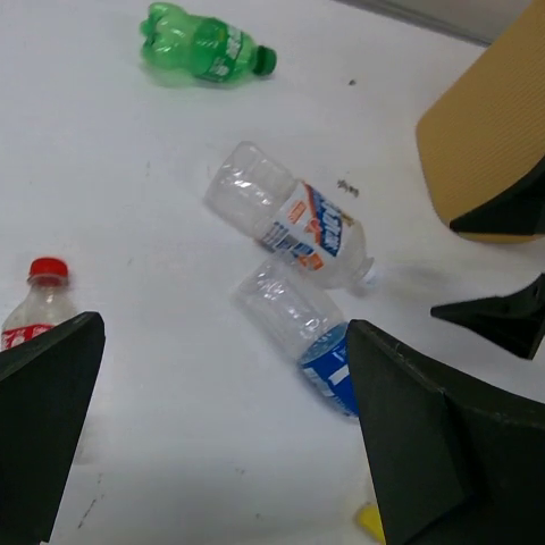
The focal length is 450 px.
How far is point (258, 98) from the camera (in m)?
0.532
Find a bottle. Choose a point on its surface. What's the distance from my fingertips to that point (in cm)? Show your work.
Where the fingertips would meet: at (222, 326), depth ≈ 14.9 cm
Bottle: at (203, 45), depth ≈ 46.0 cm
Forward = object depth − fingertip depth = 46.0 − 14.9 = 31.1 cm
Right of the fingertips ≈ -3.2 cm
Down from the fingertips ≈ -25.6 cm
Distance = √(forward² + right² + down²) = √(31.1² + (-3.2)² + (-25.6)²) = 40.4 cm
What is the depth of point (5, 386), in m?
0.090
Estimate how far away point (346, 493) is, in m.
0.418
